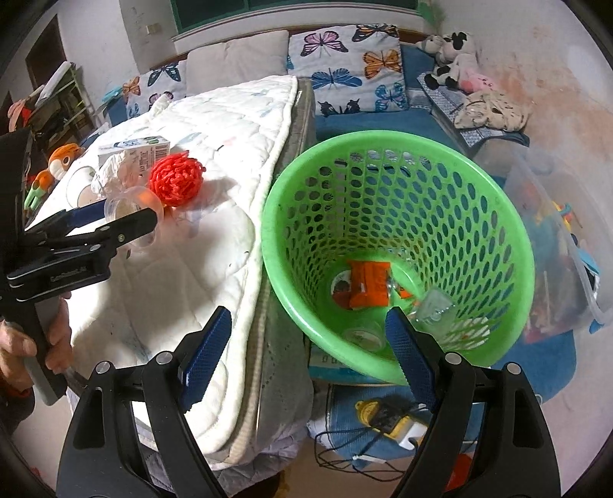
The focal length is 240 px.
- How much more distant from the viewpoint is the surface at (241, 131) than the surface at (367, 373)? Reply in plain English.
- I'd say 0.176 m.
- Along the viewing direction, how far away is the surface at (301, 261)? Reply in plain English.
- Close to 0.269 m.
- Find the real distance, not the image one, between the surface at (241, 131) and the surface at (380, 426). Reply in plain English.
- approx 0.475 m
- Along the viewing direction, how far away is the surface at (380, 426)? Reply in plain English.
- 0.257 m.
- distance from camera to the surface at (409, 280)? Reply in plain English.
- Looks like 0.405 m.
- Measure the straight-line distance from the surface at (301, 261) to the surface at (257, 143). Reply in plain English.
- roughly 0.158 m
